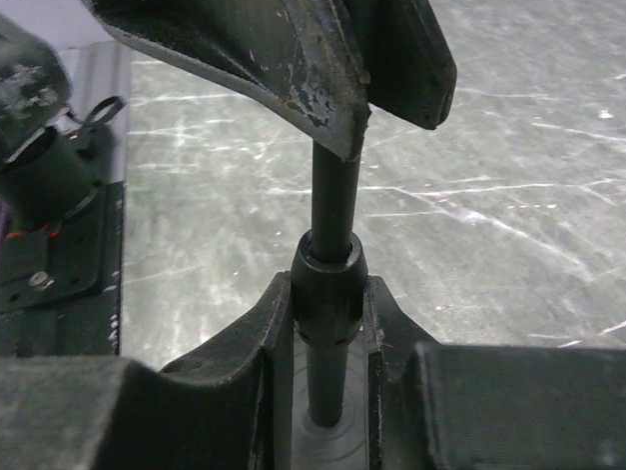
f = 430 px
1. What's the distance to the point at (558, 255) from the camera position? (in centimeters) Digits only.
28.8
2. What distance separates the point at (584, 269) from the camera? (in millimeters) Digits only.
278
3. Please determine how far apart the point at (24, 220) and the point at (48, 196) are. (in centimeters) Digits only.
3.0
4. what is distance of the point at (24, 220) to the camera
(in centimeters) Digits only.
35.0
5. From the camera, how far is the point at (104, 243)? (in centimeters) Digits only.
34.8
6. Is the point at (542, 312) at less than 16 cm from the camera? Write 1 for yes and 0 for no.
0
